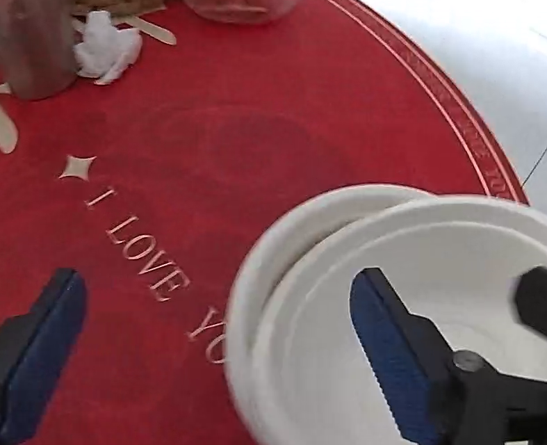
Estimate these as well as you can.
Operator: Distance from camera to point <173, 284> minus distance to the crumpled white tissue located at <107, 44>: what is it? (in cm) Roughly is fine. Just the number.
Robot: -7
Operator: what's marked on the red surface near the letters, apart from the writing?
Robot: there's a small pale four-pointed star shape.
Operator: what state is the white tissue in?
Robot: crumpled up
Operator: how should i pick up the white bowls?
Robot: grip them by the rim
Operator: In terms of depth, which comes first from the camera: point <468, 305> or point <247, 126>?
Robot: point <468, 305>
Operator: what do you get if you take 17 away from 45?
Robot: 45 minus 17 is 28.
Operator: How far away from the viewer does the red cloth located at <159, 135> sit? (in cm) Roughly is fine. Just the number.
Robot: 27
